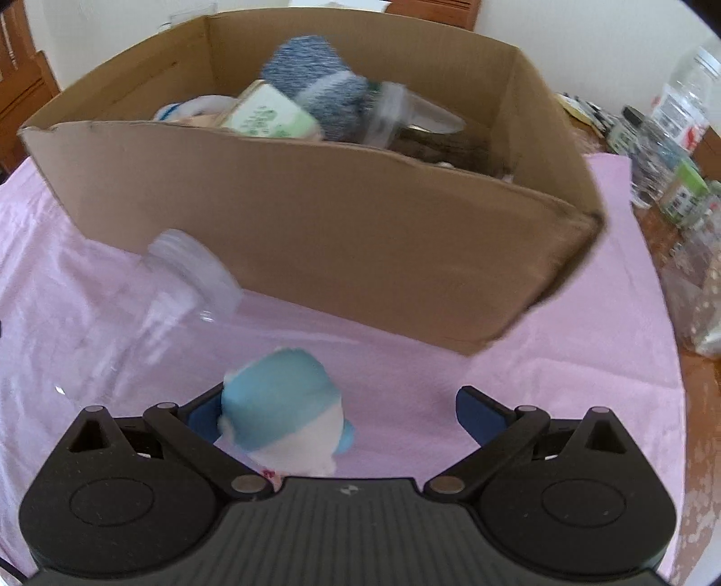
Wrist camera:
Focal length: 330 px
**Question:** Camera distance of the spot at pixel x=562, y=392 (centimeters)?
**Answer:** 15.6

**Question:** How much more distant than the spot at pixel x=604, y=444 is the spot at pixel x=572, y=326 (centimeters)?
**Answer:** 11.1

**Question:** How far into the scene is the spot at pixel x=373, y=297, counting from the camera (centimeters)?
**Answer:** 14.0

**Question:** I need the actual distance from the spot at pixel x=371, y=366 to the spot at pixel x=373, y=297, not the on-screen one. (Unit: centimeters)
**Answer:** 3.9

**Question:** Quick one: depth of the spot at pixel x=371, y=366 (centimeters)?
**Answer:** 16.1

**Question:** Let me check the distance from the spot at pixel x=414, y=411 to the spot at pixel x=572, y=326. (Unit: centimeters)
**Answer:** 11.9

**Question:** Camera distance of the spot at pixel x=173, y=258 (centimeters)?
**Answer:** 12.9

